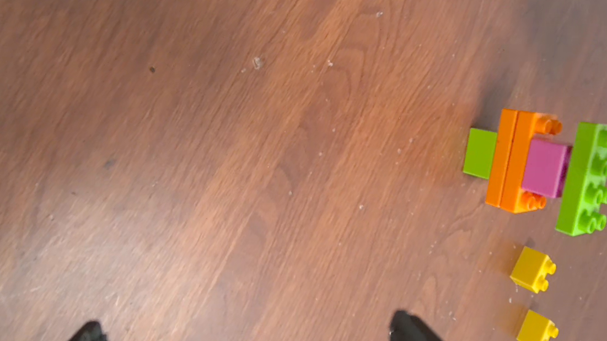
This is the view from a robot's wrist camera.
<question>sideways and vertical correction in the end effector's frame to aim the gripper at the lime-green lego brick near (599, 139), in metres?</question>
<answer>right 0.218 metres and down 0.028 metres</answer>
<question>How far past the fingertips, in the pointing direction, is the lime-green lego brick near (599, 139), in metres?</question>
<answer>0.142 metres</answer>
